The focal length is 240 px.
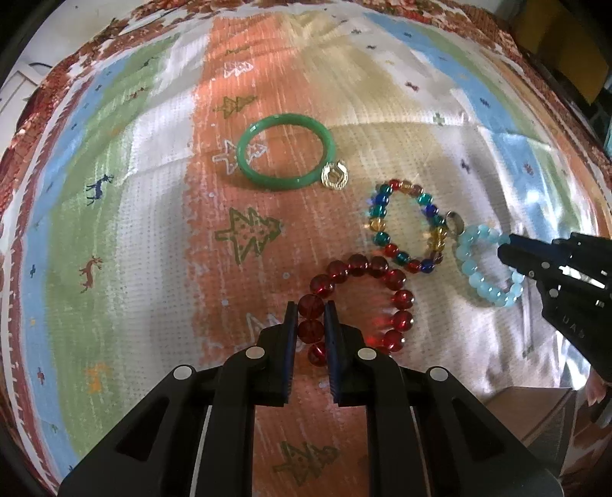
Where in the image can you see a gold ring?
[334,176]

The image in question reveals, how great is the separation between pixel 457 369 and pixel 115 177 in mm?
316

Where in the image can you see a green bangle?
(287, 153)

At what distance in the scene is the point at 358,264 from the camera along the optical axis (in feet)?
0.452

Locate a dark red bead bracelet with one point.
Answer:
(398, 279)

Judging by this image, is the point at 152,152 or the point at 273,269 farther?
the point at 152,152

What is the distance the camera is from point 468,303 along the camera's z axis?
0.451ft

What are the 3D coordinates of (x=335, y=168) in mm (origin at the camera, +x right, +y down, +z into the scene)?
(18, -60, 161)

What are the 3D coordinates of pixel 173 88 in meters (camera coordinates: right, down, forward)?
(-0.160, -0.193, 0.190)

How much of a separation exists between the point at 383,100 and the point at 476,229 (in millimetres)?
148

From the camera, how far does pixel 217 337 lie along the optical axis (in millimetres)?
122

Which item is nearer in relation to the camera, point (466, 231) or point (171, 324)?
point (171, 324)

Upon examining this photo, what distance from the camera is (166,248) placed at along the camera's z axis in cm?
13.6

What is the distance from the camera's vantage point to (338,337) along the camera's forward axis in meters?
0.084

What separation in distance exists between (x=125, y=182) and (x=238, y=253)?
13.1 centimetres

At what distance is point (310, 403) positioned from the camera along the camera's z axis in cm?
11.6

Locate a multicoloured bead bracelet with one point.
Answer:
[383,229]

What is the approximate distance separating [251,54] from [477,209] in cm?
30.8

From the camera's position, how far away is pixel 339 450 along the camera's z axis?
4.21 inches

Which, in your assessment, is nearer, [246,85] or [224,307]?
[224,307]

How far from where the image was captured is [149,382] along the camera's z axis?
0.107 metres
